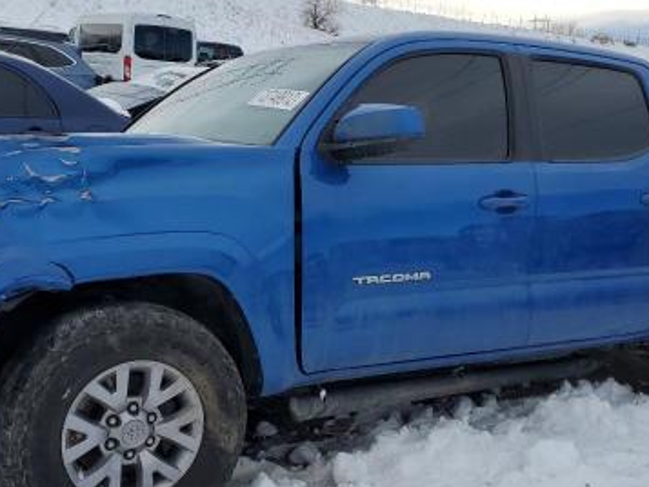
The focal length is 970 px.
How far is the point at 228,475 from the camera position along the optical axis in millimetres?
3206

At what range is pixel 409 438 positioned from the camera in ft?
12.5

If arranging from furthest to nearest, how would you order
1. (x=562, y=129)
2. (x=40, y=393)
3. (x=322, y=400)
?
(x=562, y=129) > (x=322, y=400) > (x=40, y=393)

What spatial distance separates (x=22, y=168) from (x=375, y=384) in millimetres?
1539

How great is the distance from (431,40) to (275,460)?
1.80 m

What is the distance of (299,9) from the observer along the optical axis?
2227 inches

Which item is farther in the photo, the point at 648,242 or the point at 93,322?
the point at 648,242

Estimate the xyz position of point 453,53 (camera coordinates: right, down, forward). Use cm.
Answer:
(52, -77, 397)

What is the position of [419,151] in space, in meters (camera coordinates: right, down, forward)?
(0.36, -0.35, 3.72)

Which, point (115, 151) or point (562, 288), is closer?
point (115, 151)

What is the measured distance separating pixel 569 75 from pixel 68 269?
249 cm

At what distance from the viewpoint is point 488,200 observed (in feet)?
12.3

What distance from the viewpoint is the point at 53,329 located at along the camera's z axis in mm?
2923

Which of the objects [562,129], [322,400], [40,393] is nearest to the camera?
[40,393]

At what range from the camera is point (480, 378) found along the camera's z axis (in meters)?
3.96

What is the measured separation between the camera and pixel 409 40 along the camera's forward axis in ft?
12.7

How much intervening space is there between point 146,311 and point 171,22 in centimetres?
1755

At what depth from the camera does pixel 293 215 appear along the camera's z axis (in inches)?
130

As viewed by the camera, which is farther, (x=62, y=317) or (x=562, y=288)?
(x=562, y=288)

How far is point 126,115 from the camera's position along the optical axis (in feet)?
25.9

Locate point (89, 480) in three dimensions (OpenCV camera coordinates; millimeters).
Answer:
(-719, 727, 2930)

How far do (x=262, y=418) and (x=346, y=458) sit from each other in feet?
2.02

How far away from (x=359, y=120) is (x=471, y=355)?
3.63ft
